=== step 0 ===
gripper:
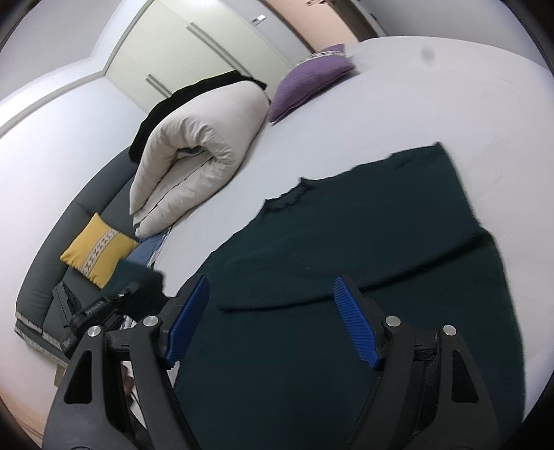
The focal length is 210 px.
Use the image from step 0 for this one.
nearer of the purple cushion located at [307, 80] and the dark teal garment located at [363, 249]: the dark teal garment
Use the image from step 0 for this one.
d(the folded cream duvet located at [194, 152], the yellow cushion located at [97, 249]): 72.4cm
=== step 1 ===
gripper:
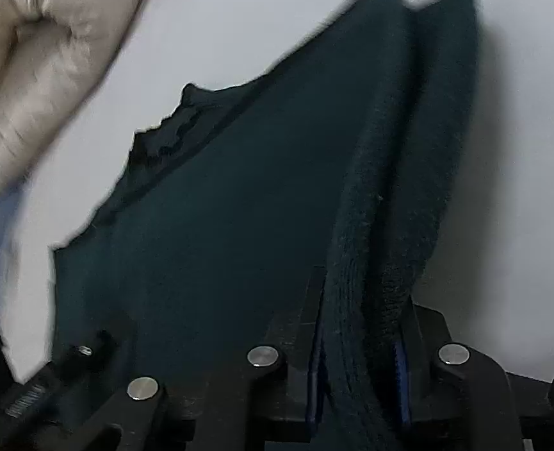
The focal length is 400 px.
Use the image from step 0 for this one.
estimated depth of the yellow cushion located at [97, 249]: 79.4cm
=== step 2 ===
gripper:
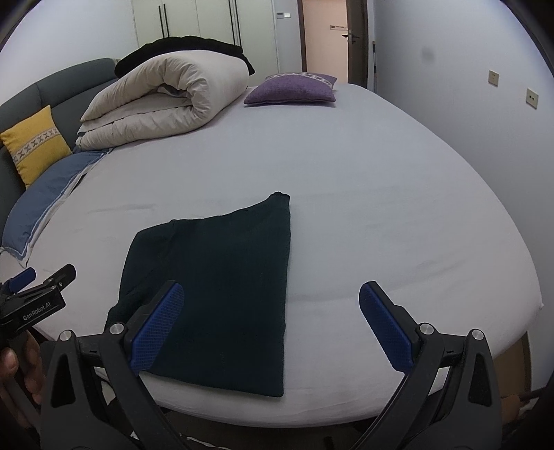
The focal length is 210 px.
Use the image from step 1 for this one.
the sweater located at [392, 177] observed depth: 11.2cm
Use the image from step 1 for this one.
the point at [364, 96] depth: 15.0cm
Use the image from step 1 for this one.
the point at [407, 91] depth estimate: 12.4cm
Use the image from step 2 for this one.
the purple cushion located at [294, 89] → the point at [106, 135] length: 101.4cm
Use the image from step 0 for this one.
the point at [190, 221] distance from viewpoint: 67.4cm
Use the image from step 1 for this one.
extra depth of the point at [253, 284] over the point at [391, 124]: 4.5cm
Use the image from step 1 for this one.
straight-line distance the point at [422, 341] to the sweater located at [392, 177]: 5.1cm
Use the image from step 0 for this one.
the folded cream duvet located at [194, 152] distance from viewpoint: 65.0cm
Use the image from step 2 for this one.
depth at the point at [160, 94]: 79.8cm
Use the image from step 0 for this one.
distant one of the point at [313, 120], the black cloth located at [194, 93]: the black cloth located at [194, 93]
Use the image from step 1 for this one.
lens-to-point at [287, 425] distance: 7.0cm
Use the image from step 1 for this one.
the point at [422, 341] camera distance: 8.0cm
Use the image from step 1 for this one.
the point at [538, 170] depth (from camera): 10.8cm
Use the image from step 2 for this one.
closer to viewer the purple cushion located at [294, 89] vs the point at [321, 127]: the point at [321, 127]
